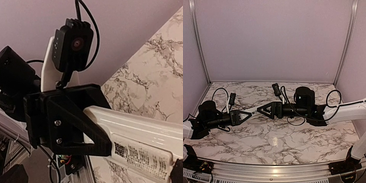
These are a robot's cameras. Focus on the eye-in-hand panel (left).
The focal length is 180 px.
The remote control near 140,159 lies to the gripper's right.
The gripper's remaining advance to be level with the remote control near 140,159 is 2.1cm.
